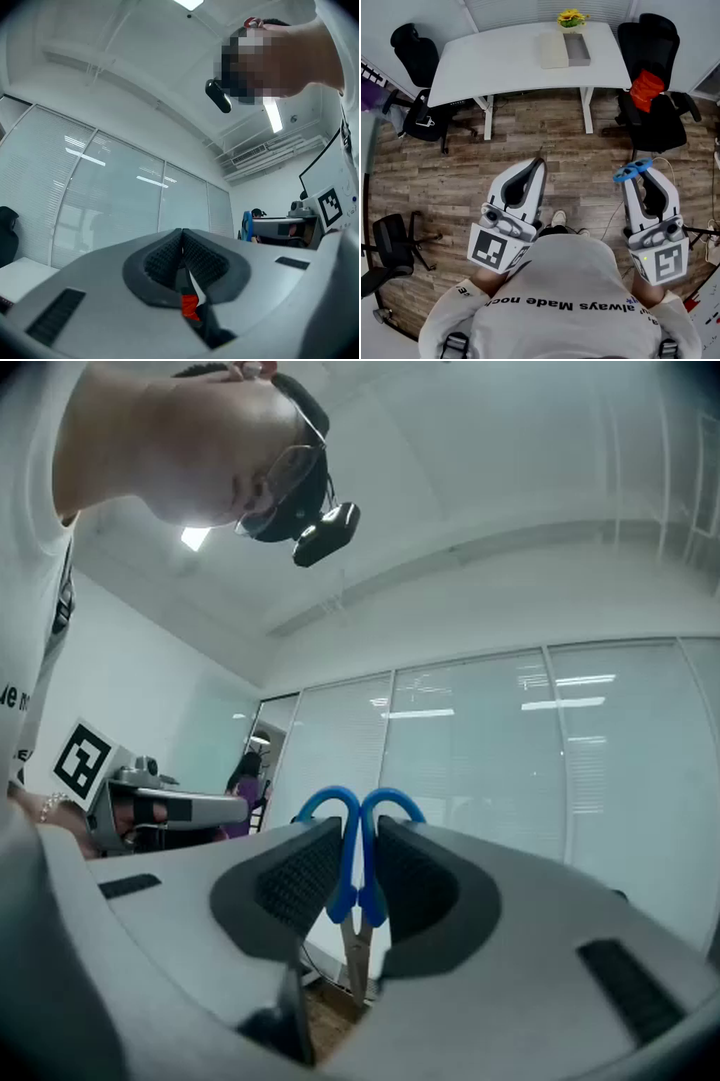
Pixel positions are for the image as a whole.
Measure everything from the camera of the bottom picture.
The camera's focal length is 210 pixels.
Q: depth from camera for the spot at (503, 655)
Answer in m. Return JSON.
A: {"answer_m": 1.161}
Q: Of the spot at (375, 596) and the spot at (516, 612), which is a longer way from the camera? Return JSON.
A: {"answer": "spot at (375, 596)"}
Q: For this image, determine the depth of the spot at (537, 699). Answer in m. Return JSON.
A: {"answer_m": 0.970}
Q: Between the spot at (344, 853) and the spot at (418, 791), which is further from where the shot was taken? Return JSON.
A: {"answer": "spot at (418, 791)"}
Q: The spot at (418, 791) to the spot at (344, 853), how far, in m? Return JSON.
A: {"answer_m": 1.166}
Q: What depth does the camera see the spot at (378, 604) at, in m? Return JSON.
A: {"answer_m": 2.025}
